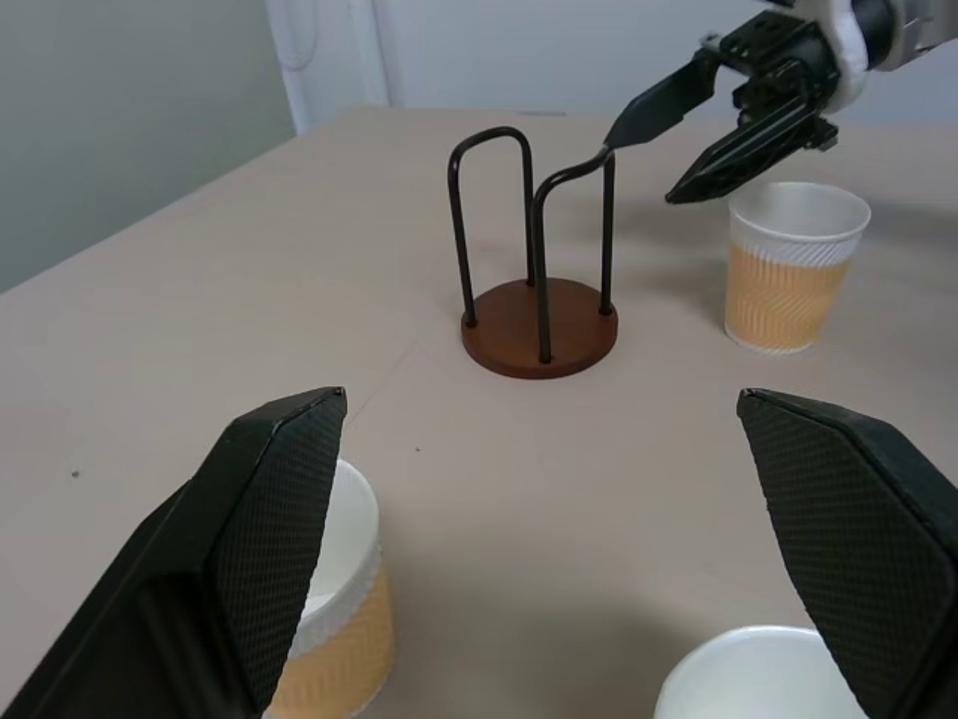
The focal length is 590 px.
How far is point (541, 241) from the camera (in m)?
0.329
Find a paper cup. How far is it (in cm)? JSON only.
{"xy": [776, 253], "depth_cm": 30.9}
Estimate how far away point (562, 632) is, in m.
0.242
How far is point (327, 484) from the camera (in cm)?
9.3
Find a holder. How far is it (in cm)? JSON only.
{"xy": [541, 325], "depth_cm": 35.3}
